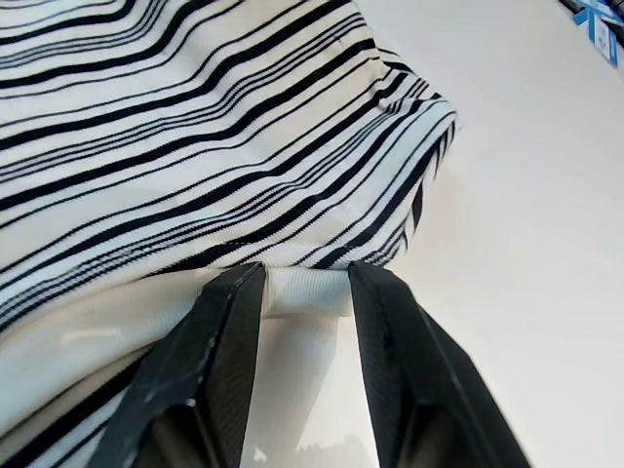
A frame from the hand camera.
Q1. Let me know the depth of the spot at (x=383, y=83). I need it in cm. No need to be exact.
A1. approx. 15 centimetres

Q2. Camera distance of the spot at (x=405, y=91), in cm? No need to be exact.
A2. approx. 15 centimetres

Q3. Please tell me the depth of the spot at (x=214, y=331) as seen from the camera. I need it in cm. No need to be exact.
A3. approx. 6 centimetres

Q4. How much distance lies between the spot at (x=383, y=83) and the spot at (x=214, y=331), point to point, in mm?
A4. approx. 150 millimetres

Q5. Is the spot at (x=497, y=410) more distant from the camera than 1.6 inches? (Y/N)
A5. Y

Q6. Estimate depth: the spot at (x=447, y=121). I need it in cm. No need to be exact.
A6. approx. 14 centimetres

